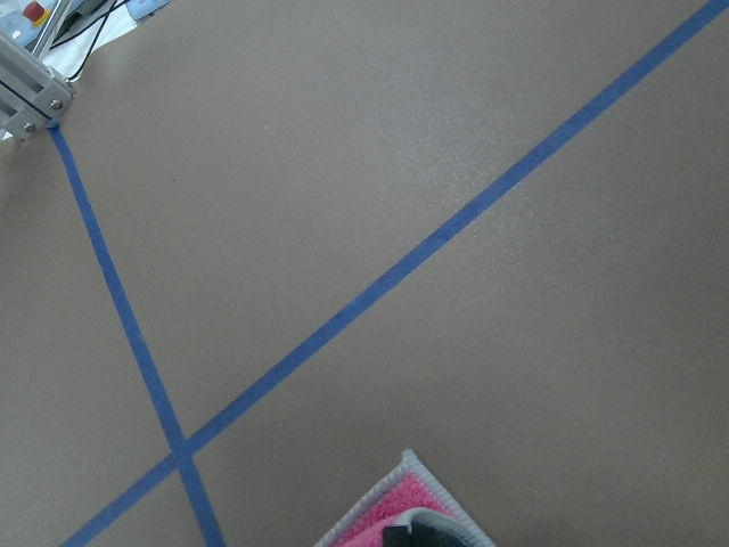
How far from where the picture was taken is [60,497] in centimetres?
30.7

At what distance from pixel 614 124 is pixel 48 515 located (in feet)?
1.252

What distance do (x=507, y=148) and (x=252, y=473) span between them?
0.713ft

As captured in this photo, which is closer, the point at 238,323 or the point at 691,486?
the point at 691,486

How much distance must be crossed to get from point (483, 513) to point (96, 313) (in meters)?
0.284

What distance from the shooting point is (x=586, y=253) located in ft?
0.807

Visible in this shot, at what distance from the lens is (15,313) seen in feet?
1.302

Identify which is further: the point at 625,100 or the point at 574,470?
the point at 625,100

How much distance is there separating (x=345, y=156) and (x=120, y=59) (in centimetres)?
30.2

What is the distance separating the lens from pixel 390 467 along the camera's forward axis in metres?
0.240

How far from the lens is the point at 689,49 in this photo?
10.60 inches

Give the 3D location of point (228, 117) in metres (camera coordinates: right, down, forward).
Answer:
(-0.102, -0.115, 0.395)

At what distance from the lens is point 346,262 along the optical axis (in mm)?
297

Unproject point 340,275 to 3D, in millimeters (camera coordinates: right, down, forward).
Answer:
(-14, 2, 295)

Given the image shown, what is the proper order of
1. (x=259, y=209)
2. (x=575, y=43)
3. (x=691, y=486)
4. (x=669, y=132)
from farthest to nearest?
(x=259, y=209), (x=575, y=43), (x=669, y=132), (x=691, y=486)

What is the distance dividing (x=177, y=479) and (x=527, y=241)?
0.727 feet

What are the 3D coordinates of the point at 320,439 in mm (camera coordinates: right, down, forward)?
(-22, 82, 258)

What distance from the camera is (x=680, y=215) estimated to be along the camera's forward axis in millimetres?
236

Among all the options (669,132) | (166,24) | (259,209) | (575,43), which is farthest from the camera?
(166,24)

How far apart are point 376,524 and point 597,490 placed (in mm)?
91

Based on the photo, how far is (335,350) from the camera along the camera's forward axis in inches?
10.88

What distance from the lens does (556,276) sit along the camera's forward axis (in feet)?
0.811

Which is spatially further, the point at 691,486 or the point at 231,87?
the point at 231,87
